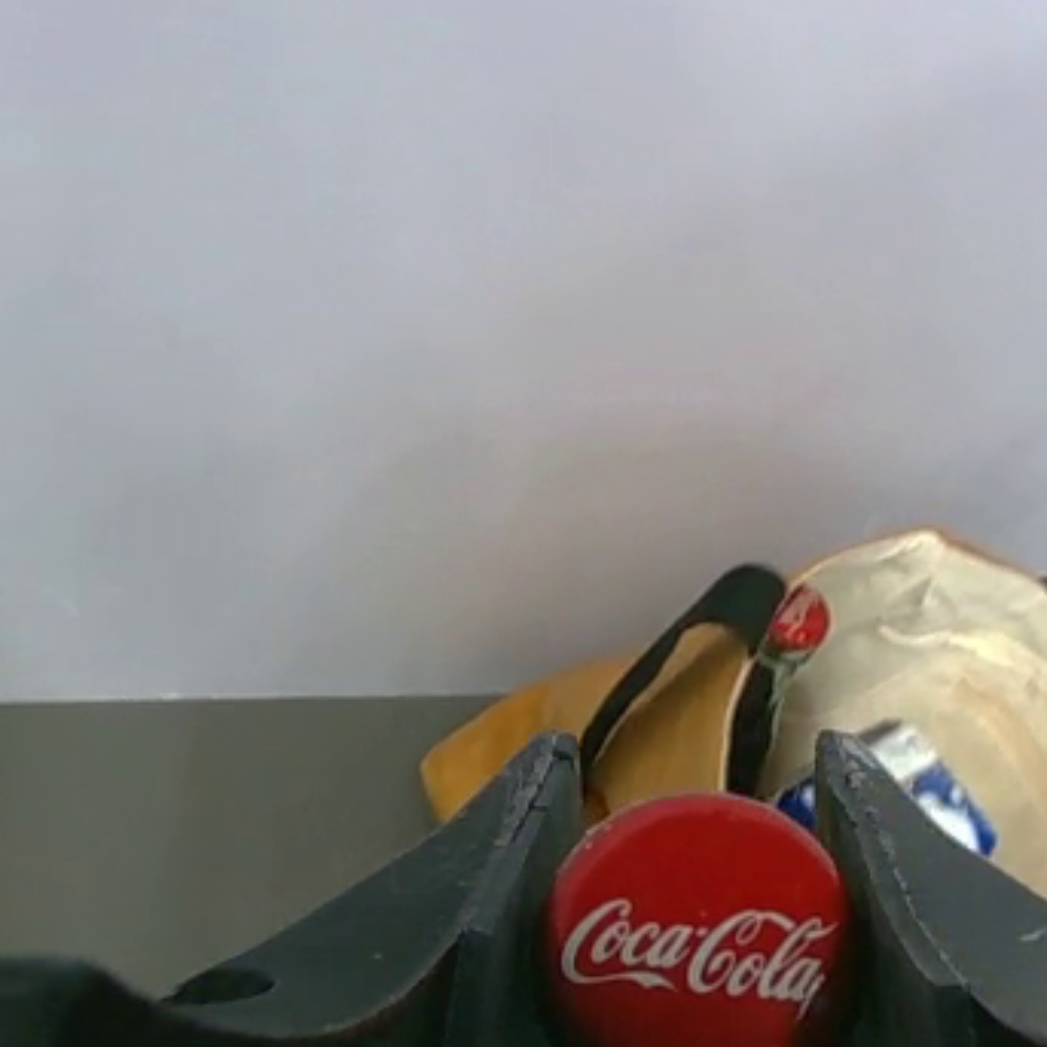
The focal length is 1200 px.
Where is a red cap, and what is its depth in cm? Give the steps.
Pixel: (697, 917)
Edges: (550, 960), (847, 960)
Apparent span = 847 - 550 = 297 px
True span ≈ 2.4 cm
Depth = focal length × true span / apparent span = 1200 × 2.4 / 297 = 9.7 cm
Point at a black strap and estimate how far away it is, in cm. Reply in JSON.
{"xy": [746, 596], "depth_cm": 41.6}
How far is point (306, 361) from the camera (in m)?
0.453
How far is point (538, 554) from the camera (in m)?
0.590
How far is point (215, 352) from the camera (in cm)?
43.9
